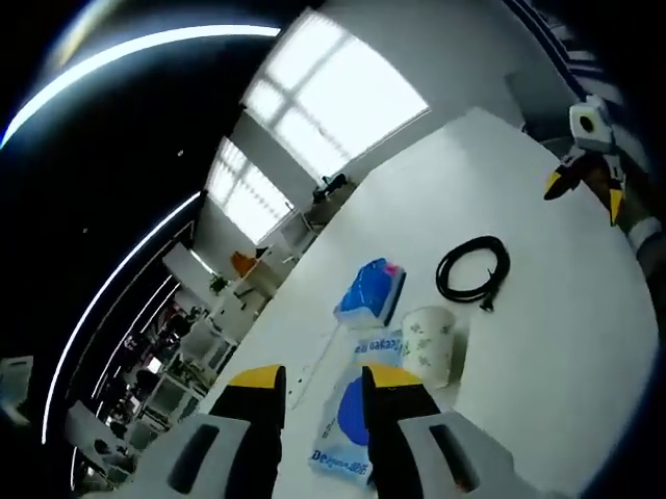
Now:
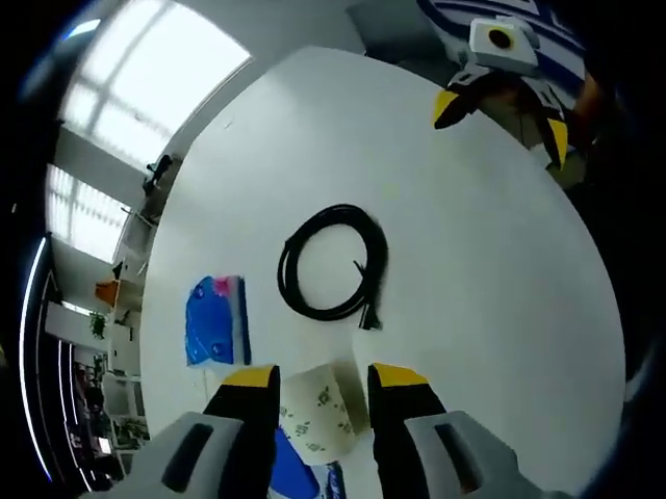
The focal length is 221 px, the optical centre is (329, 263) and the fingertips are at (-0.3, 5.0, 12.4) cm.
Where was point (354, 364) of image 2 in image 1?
[468, 330]
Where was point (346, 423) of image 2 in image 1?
[448, 362]
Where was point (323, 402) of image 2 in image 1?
[444, 332]
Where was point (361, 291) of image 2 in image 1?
[486, 286]
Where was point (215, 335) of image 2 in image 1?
[374, 294]
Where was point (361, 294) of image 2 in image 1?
[485, 289]
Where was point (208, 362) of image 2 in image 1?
[360, 310]
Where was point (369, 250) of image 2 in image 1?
[499, 264]
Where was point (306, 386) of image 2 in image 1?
[437, 318]
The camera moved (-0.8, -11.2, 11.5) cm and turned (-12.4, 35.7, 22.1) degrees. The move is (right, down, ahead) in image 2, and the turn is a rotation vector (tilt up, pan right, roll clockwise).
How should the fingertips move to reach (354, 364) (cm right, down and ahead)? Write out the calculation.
Match in image 1: (468, 330)
Lens distortion: large, but it mostly cancels out here
Without the rotation = (468, 330) rotated by (12.4, -35.7, -22.1) degrees = (320, 251)
Disparity in y = 251 - 364 = -113 px
Pixels from centre = 251 - 263 = -12 px
Depth = (focal length · move down - pixels from centre · move ahead) / disparity = (221 · (-11.2) - (-12) · 11.5) / (-113) = (-2475.2 - (-138)) / (-113) = -2337.2 / (-113) = 20.7 cm
Right of the camera ≈ 2.5 cm
Down from the camera ≈ 10.2 cm
Offset = (right, down, depth) - fingertips = (2.5, 10.2, 20.7) - (-0.3, 5.0, 12.4) = (2.8, 5.2, 8.3) cm
Between the fingers? no
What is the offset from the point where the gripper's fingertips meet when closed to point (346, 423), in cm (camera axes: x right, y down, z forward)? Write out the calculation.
Match in image 1: (448, 362)
Lens distortion: too large to triangulate
Depth ≈ 15.3 cm
Right of the camera ≈ 1.4 cm
Down from the camera ≈ 13.8 cm
Offset = (right, down, depth) - fingertips = (1.4, 13.8, 15.3) - (-0.3, 5.0, 12.4) = (1.7, 8.8, 2.9) cm
Between the fingers? no
